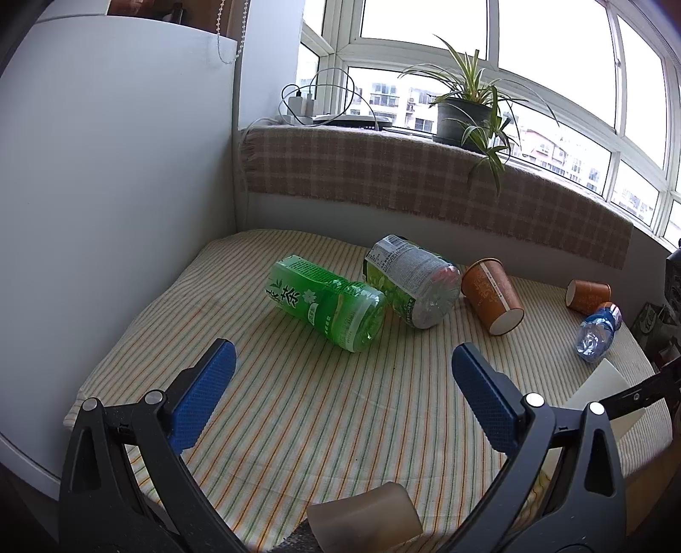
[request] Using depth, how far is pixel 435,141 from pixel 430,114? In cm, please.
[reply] 68cm
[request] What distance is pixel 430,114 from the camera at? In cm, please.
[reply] 101cm
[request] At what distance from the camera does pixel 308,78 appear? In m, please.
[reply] 0.84m
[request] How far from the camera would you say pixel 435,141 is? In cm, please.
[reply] 51cm
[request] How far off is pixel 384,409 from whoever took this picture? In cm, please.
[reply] 20cm
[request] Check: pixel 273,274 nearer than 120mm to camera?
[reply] No
